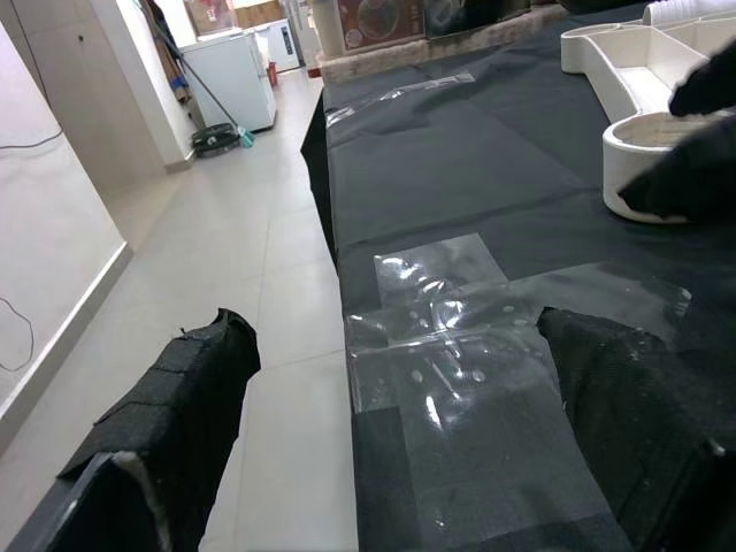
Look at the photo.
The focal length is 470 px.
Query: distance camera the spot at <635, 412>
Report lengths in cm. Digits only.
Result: 7.2
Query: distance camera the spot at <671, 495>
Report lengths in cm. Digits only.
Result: 6.3
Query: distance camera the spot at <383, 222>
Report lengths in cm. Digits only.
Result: 28.7
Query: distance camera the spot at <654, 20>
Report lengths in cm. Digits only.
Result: 42.3
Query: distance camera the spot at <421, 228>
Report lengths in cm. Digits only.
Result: 27.2
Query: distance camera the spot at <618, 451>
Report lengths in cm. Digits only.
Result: 7.6
